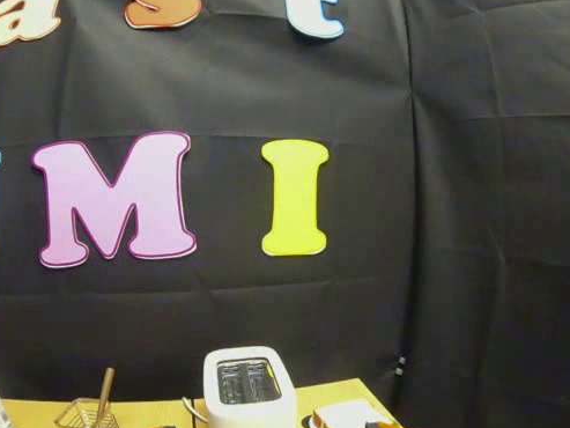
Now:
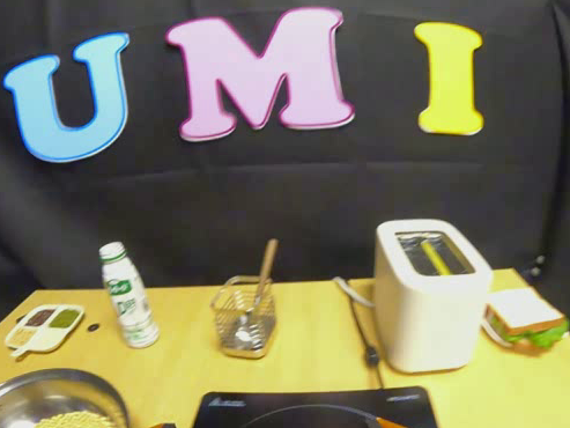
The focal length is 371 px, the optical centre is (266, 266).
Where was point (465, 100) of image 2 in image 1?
[308, 219]
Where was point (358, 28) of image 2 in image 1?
[206, 151]
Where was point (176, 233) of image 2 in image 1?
[37, 349]
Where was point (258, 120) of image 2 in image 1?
[108, 250]
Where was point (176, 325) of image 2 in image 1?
out of view
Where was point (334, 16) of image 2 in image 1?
[183, 142]
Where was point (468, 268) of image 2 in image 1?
[276, 394]
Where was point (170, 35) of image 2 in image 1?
[35, 157]
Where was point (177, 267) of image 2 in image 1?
[44, 377]
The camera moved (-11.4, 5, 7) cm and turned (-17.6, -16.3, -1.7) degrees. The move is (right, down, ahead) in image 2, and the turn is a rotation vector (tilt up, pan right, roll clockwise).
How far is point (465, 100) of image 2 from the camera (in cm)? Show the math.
Match in image 1: (308, 219)
Lens distortion: too large to triangulate
Estimated depth ≈ 72.2 cm
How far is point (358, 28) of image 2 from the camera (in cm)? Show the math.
Match in image 1: (206, 151)
Lens distortion: too large to triangulate
Estimated depth ≈ 66.7 cm
